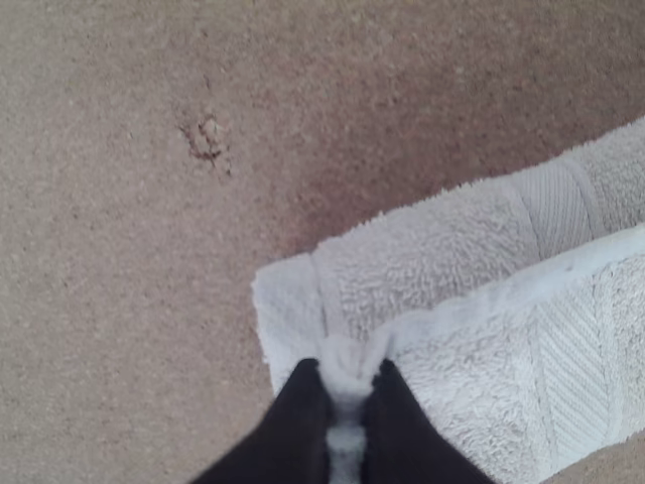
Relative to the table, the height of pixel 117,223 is 0.0 inches.
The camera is 6.2 inches above the table.
